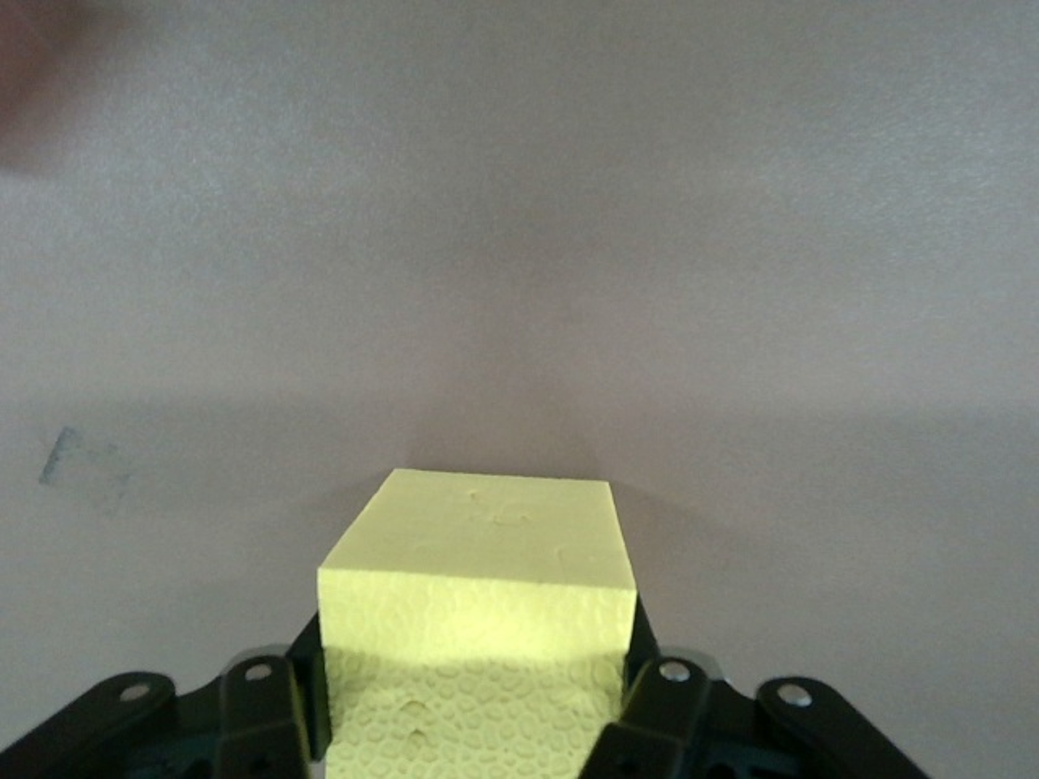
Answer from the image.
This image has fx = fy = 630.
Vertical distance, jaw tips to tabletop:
0.020 m
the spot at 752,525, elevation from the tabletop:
0.000 m
